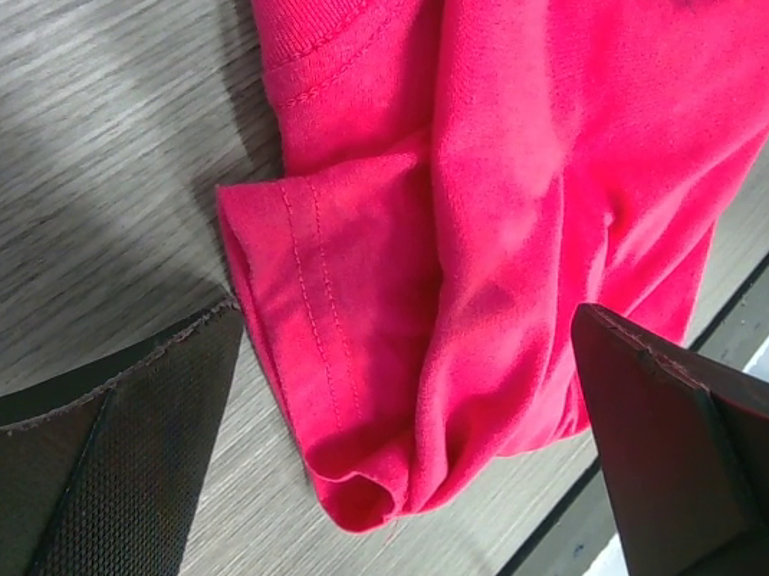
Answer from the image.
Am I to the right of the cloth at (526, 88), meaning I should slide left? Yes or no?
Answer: no
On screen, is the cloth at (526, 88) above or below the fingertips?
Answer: above
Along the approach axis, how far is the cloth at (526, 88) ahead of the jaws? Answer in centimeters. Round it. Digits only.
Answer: 5
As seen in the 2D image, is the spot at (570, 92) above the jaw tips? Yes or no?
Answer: yes
